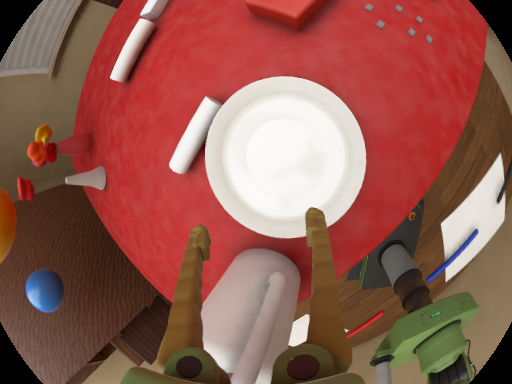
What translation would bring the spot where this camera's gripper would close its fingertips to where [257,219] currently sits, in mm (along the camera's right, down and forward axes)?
(2, 14, 140)

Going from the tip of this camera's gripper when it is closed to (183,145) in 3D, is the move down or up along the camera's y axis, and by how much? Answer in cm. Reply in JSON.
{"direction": "up", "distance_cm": 12.5}

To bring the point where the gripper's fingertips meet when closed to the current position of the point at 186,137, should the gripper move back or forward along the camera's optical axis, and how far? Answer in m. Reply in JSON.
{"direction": "forward", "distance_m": 0.127}

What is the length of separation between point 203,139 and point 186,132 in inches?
1.42

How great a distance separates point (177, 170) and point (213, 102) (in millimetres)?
155

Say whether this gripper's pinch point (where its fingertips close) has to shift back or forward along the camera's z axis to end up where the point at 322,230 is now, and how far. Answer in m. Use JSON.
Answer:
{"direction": "back", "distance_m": 0.048}

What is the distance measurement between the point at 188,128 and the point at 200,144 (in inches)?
1.57

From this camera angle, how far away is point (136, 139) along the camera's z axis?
39.8 cm

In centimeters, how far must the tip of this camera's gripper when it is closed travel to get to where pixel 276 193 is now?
15.1

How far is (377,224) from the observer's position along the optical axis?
0.274 metres

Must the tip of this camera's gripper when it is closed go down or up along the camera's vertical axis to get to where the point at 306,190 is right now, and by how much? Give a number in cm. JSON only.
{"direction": "up", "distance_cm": 3.9}

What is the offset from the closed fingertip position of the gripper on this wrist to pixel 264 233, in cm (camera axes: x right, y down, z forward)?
(1.4, 3.6, 12.3)

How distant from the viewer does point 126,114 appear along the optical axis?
0.391 metres

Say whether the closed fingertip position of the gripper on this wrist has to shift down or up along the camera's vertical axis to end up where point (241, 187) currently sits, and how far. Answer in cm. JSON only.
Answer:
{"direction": "up", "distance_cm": 4.4}

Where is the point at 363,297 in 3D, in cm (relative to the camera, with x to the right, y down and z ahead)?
(95.5, 93.7, 112.6)

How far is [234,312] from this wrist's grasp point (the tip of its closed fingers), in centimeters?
13.8

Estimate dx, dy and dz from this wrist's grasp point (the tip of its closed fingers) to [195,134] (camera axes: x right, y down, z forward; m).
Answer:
(-0.112, -0.142, 0.123)

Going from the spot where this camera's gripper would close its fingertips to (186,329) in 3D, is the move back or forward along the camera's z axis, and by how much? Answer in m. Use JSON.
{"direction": "back", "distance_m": 0.120}

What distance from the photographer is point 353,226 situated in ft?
0.953

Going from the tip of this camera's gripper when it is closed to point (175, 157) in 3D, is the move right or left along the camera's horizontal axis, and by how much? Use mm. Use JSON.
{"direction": "left", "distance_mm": 162}
